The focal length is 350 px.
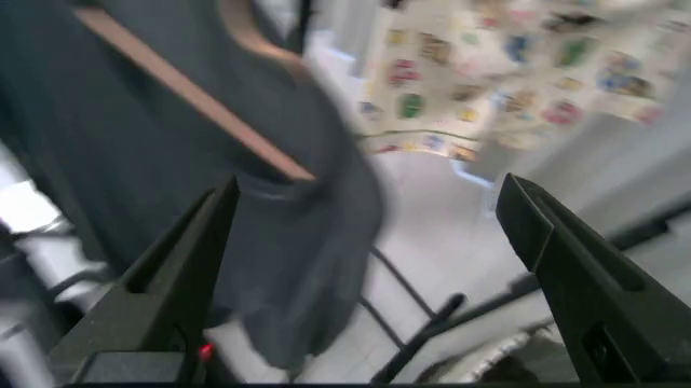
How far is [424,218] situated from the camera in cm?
121.9

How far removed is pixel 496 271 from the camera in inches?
46.08

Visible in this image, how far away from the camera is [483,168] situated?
51.79 inches

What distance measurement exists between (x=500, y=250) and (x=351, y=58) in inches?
39.78

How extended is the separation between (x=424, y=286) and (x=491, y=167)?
0.53 metres

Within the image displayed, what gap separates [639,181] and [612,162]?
0.263 feet

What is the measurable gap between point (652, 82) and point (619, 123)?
0.49 meters

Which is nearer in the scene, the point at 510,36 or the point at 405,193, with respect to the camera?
the point at 510,36

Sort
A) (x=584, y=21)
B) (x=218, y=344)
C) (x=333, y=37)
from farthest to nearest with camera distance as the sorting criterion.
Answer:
(x=333, y=37) > (x=218, y=344) > (x=584, y=21)

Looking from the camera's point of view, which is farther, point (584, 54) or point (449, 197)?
point (449, 197)

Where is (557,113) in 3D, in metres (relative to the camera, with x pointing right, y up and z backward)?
(0.339, 0.124, -0.541)

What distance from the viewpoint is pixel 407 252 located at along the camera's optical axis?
3.724ft

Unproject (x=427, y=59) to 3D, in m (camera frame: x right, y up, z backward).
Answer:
(0.111, 0.174, -0.454)

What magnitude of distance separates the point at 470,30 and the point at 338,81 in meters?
1.13

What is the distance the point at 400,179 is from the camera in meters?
1.28

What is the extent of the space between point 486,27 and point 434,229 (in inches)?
33.73

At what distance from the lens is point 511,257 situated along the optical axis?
3.989 ft

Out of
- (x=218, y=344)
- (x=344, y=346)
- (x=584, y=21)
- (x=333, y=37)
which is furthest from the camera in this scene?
(x=333, y=37)

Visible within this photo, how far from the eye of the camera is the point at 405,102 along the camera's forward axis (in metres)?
0.52

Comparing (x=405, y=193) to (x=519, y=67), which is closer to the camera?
(x=519, y=67)

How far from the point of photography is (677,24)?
1.395 ft

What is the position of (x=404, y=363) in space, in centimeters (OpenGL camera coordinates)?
(16.6, -46.4, -92.8)

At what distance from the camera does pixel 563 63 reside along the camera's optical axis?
1.551 feet
